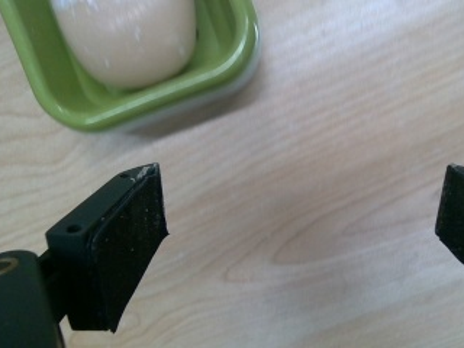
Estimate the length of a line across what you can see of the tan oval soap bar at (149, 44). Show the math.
True size ≈ 4.9 cm
Edge pixels: (68, 44), (195, 44)
Size in the image = 195 − 68 = 127 px
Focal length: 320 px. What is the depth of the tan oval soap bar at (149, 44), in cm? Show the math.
Distance = focal length × true size ÷ size in the image = 320 × 4.9 ÷ 127 = 12.3 cm
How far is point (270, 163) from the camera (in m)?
0.160
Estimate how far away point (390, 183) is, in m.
0.159
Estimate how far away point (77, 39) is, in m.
0.121
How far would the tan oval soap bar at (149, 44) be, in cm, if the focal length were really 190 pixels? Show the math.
Distance = focal length × true size ÷ size in the image = 190 × 4.9 ÷ 127 = 7.3 cm
